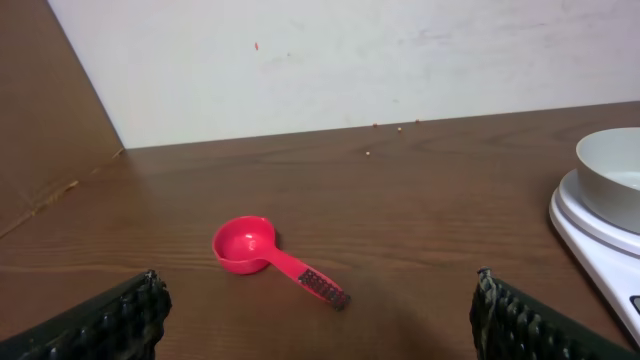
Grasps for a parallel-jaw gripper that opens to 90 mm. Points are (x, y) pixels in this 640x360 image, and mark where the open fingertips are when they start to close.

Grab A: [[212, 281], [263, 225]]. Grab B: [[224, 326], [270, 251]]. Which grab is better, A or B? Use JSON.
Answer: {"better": "A", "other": "finger_hits_object"}

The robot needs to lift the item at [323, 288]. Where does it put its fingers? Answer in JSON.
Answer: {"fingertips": [[233, 288], [281, 228]]}

